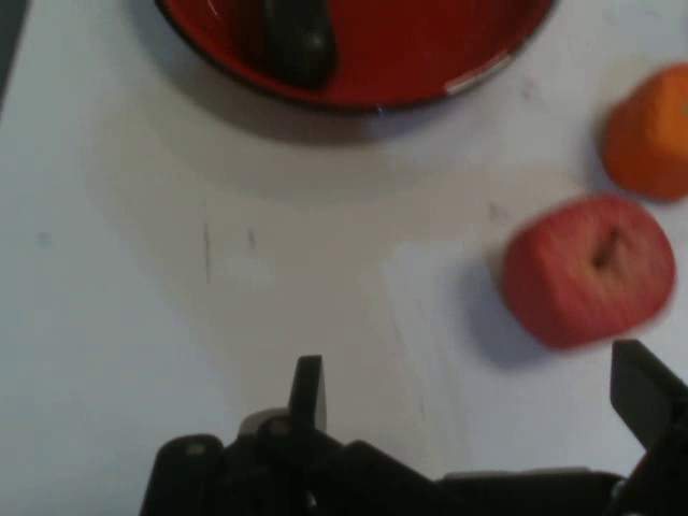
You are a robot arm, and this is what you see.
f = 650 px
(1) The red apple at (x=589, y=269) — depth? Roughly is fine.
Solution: The depth is 28 centimetres.
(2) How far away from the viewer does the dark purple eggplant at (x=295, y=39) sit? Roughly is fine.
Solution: Roughly 33 centimetres from the viewpoint.
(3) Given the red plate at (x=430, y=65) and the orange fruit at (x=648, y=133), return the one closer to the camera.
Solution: Looks like the orange fruit.
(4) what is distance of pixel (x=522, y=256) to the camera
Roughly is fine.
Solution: It's 29 centimetres away.
